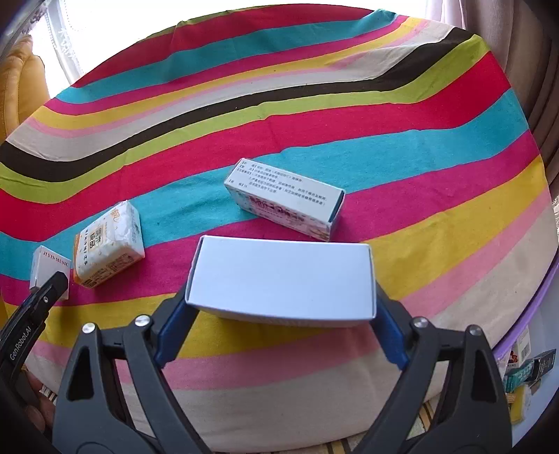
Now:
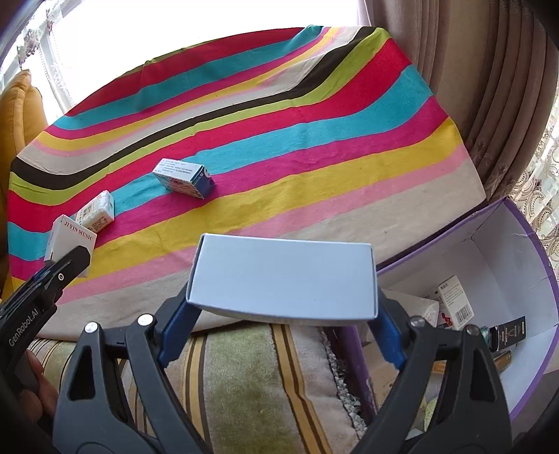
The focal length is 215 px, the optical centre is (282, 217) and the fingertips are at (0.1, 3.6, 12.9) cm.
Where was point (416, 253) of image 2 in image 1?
[529, 313]
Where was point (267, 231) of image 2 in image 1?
[431, 302]
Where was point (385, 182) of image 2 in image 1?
[508, 229]
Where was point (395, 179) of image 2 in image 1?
[513, 225]
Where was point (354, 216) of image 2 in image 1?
[496, 274]
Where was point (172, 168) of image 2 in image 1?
[272, 184]
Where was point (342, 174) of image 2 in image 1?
[479, 216]
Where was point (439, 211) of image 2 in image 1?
[538, 263]
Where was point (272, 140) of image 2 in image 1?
[391, 149]
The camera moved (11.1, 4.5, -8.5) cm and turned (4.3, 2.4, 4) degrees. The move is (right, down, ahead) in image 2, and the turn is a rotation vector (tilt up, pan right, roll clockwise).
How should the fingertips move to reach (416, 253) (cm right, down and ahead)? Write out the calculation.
Match in image 1: (529, 313)
Lens distortion: too large to triangulate
Depth ≈ 16.5 cm
Right of the camera ≈ 12.0 cm
Down from the camera ≈ 3.3 cm
From the fingertips = (right, down, depth) - fingertips = (12.0, 3.3, 16.5) - (0.1, 3.6, 12.9) = (11.9, -0.3, 3.6) cm
If I closed now, would that point be between the fingertips? no
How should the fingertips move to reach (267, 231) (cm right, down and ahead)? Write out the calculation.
Match in image 1: (431, 302)
Lens distortion: too large to triangulate
Depth ≈ 19.4 cm
Right of the camera = (x - centre x) * depth / focal length = (267 - 282) * 19.4 / 215 = -1.4 cm
Down from the camera = (y - centre y) * depth / focal length = (231 - 217) * 19.4 / 215 = 1.3 cm
From the fingertips = (right, down, depth) - fingertips = (-1.4, 1.3, 19.4) - (0.1, 3.6, 12.9) = (-1.5, -2.3, 6.5) cm
If I closed now, would that point be between the fingertips? no
